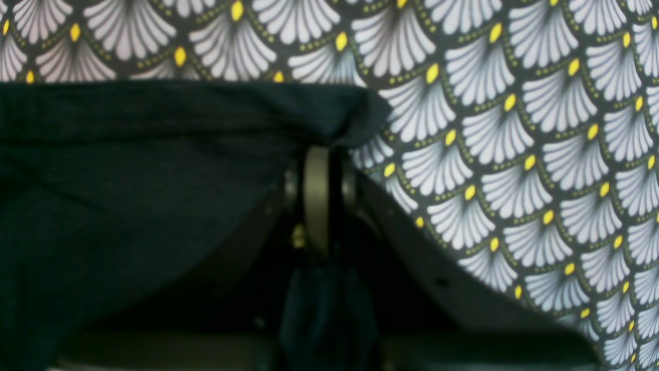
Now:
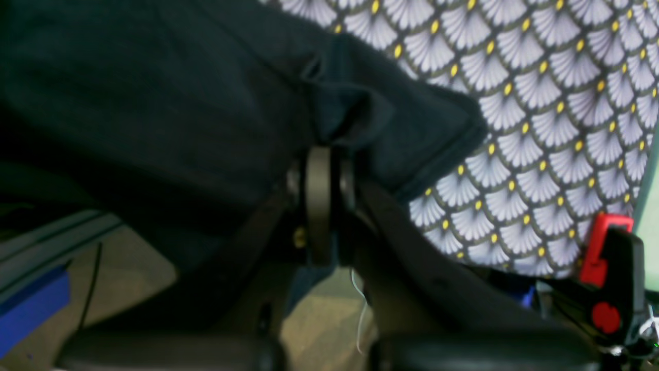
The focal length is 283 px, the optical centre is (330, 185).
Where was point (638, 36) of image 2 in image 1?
out of view
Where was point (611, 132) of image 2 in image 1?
out of view
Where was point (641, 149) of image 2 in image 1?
out of view
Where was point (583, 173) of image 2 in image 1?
out of view
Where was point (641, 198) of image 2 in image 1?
out of view
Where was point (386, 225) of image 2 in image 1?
on the gripper
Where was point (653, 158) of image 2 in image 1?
out of view
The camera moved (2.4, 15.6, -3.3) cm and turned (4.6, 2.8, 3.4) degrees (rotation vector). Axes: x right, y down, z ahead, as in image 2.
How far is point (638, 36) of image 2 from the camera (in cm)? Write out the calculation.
Match in image 1: out of view, so can't triangulate
Depth by eye ≈ 18.9 cm
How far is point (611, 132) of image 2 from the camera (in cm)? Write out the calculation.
Match in image 1: out of view, so can't triangulate
Depth by eye ≈ 20.2 cm
